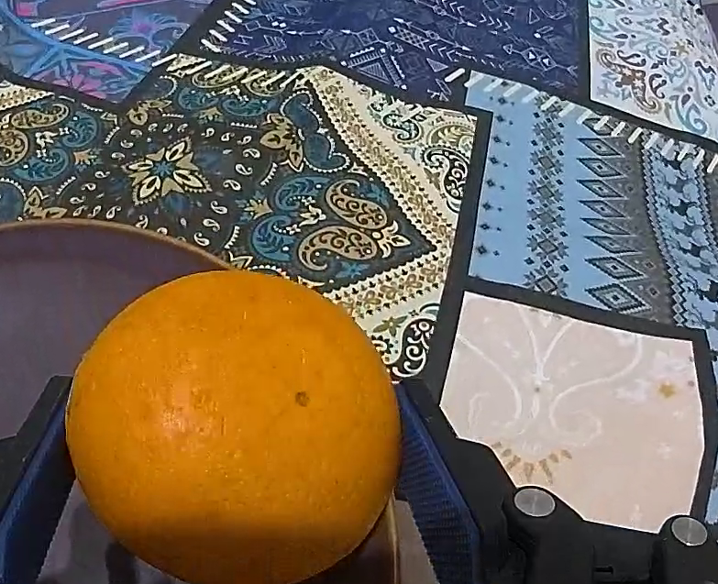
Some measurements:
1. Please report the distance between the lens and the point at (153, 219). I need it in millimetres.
195
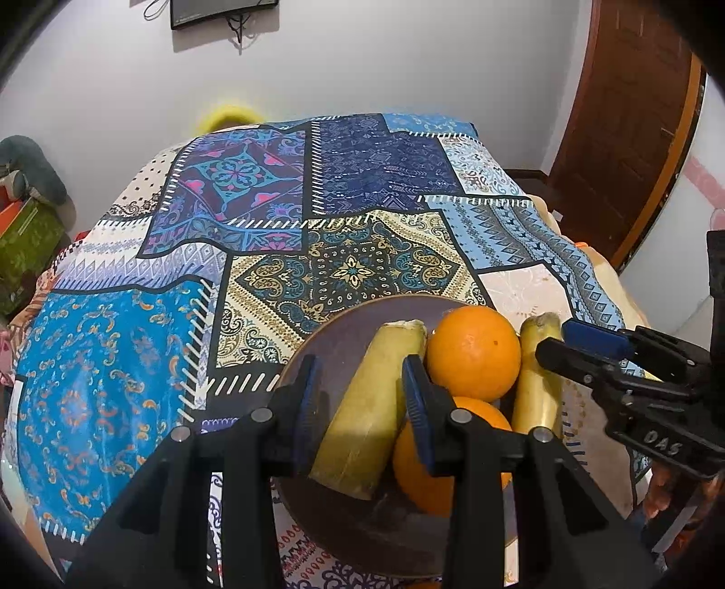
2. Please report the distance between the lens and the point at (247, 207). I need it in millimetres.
293
